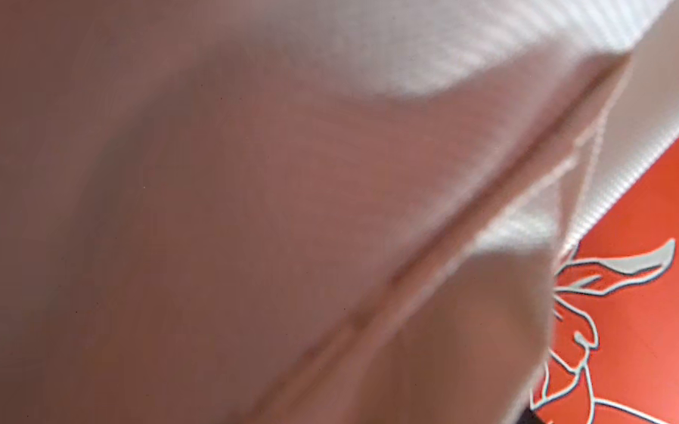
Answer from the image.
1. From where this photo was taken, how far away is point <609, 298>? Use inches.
Estimated at 26.5 inches.
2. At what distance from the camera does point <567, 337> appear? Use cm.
Roughly 72.3 centimeters.
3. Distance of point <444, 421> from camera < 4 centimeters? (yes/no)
No
